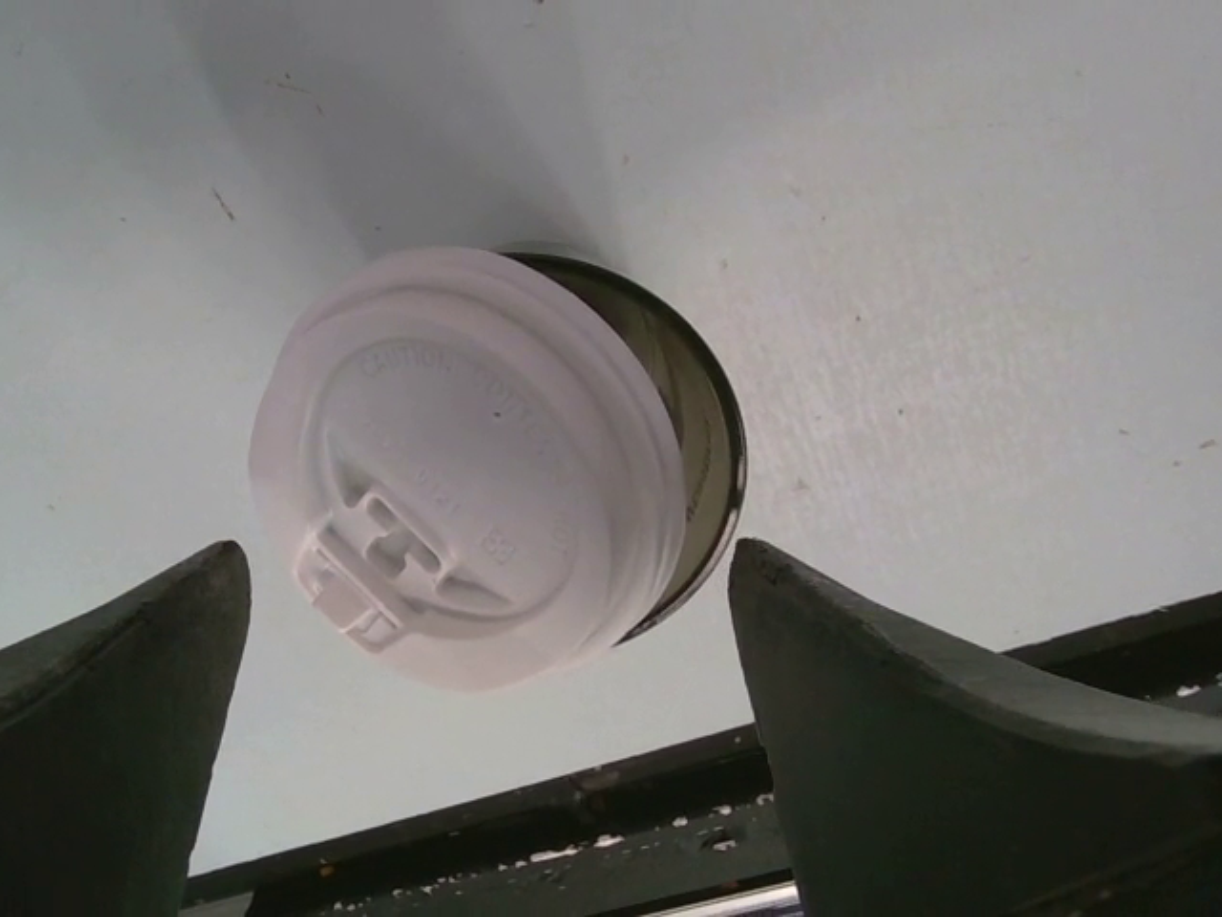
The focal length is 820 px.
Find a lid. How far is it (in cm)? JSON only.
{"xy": [466, 467], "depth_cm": 14.9}
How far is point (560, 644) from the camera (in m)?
0.157
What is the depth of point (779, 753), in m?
0.124
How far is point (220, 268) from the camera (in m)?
0.247
